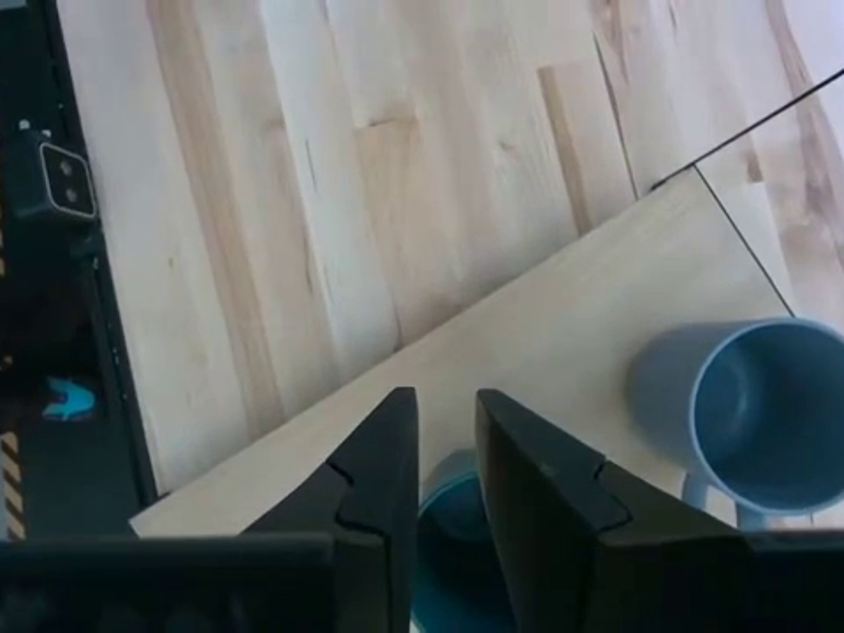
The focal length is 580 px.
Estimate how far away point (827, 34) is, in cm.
38.9
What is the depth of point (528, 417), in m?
0.094
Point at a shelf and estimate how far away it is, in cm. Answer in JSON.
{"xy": [551, 352], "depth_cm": 34.1}
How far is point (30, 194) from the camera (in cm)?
34.3
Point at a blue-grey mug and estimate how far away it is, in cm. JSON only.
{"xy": [783, 414], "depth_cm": 29.7}
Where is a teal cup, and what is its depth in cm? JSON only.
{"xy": [459, 517], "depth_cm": 34.0}
